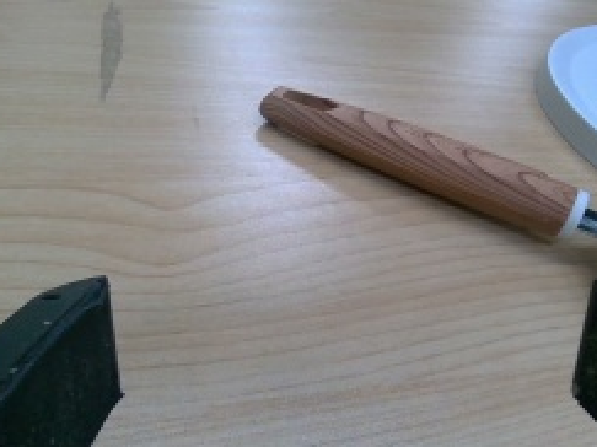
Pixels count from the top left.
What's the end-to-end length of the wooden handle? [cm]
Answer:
Approximately 12.0 centimeters.
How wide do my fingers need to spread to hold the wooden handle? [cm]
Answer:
Around 1.9 centimeters across.
